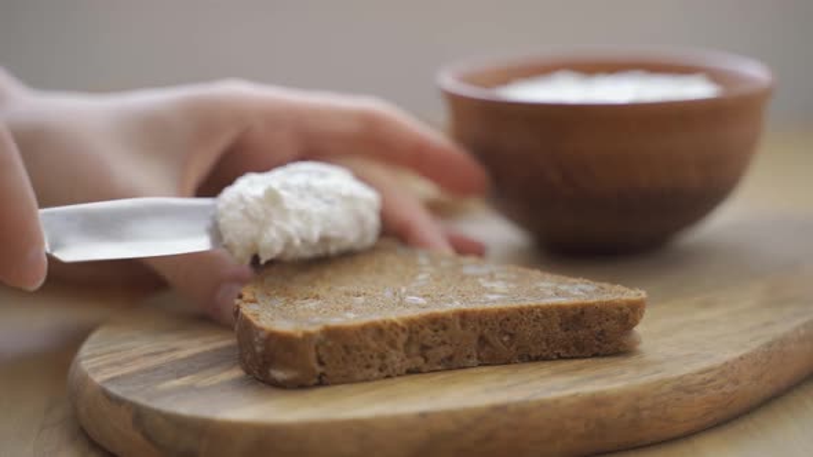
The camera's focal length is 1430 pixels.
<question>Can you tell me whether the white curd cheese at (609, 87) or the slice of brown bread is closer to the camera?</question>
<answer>The slice of brown bread sits closer.</answer>
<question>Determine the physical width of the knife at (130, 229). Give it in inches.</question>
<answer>My estimate is 0.6 in.</answer>
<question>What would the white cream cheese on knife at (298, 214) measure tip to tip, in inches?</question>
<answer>It's 1.7 in long.</answer>
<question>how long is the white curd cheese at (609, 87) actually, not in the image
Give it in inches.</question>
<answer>That's around 2.9 in.</answer>
